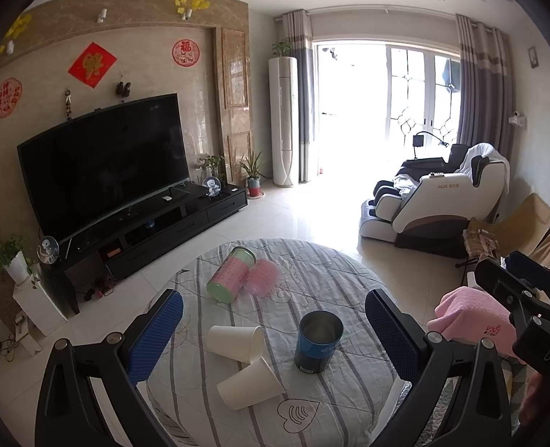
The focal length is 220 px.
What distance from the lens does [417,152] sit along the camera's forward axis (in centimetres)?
208.9

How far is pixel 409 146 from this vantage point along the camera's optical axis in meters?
2.305

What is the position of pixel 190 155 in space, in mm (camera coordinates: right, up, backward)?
(-885, 711, -2115)

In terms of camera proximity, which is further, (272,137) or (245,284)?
(272,137)

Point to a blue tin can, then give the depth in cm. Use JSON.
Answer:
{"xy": [319, 341], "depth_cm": 28.9}

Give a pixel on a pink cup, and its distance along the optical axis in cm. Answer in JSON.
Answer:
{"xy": [263, 278], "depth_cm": 46.9}

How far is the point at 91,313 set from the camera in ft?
3.681

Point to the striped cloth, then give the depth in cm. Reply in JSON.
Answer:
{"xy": [313, 403], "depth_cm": 26.6}

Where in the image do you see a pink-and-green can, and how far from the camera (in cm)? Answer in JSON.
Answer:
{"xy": [232, 280], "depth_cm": 45.8}

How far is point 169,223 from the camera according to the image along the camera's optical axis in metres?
1.746

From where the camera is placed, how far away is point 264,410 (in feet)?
0.851

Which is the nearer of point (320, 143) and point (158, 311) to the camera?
point (158, 311)

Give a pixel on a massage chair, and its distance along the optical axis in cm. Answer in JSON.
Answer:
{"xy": [439, 202], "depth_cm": 136.0}

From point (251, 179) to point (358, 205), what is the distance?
132.6cm

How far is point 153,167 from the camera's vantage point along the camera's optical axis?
5.460ft

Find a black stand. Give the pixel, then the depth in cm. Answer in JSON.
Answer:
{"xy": [164, 231], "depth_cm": 168.1}

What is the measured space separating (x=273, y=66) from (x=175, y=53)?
1240 millimetres

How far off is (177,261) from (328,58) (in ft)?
11.642

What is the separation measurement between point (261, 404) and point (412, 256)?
1848 mm

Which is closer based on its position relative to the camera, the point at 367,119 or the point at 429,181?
the point at 429,181

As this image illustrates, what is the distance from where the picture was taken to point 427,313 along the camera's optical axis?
3.701 feet

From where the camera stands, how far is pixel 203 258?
0.603m

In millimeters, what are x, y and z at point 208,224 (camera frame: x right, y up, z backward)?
(-648, -13, -2083)
